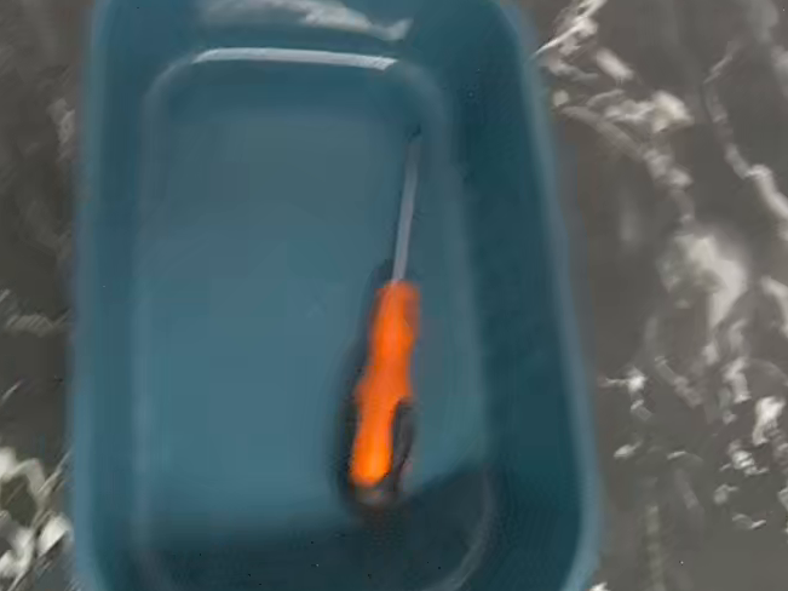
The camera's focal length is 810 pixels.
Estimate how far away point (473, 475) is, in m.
0.323
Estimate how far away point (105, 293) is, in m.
0.270
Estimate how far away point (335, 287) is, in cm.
33.2
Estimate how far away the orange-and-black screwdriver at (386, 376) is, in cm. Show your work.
Physical size ~ 14.4 cm
Endpoints: (375, 510), (407, 147)
Size in pixels = sqrt((407 - 375)**2 + (510 - 147)**2) = 364 px
Distance from the camera = focal length * physical size / size in pixels = 810 * 14.4 / 364 = 32.0 cm
